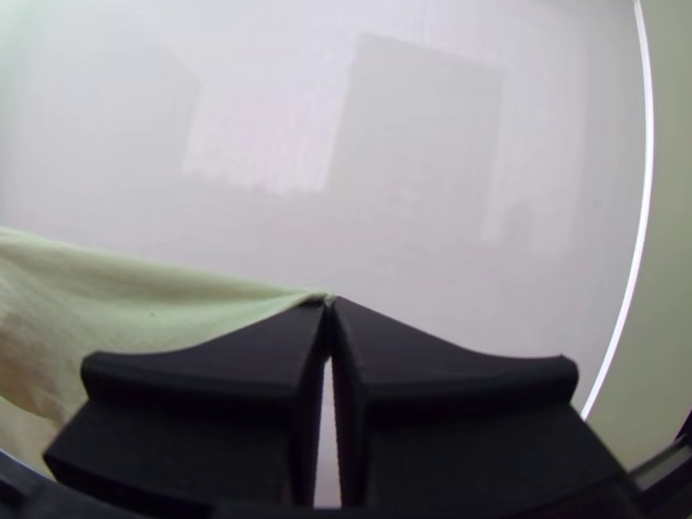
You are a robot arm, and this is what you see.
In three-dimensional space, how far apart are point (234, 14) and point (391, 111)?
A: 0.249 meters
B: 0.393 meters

A

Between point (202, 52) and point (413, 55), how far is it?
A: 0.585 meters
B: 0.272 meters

B

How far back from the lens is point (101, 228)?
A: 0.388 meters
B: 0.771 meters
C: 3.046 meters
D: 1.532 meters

A

